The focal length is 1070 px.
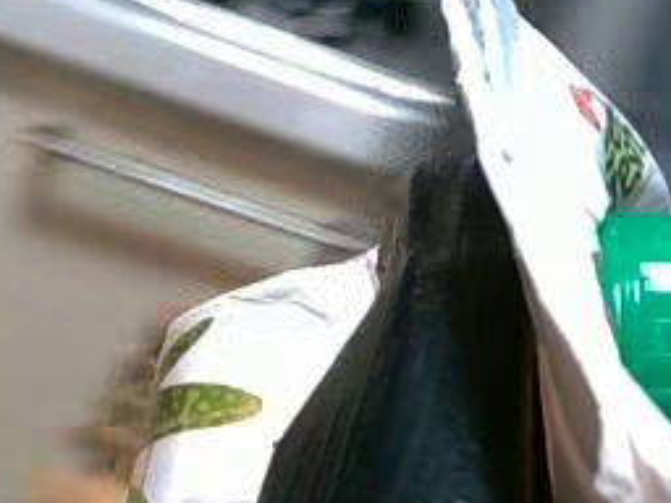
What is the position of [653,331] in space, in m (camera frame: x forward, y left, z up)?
(0.071, -0.021, -0.006)

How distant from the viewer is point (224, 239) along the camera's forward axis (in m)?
0.69

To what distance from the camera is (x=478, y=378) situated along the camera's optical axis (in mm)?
64

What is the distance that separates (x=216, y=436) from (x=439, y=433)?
6.0cm

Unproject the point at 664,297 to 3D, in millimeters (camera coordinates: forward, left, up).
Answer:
(72, -23, -3)

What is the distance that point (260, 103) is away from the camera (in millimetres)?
647

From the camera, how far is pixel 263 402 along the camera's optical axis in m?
0.12

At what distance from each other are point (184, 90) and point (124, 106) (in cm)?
3.9

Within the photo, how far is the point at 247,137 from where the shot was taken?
0.66 m

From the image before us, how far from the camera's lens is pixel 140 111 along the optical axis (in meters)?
0.66

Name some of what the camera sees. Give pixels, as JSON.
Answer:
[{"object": "carton", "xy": [564, 370]}]

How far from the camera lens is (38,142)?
0.67m

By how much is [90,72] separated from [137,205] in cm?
8.6

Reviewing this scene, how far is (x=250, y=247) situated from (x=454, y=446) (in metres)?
0.63

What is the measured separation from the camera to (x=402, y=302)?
0.227 ft
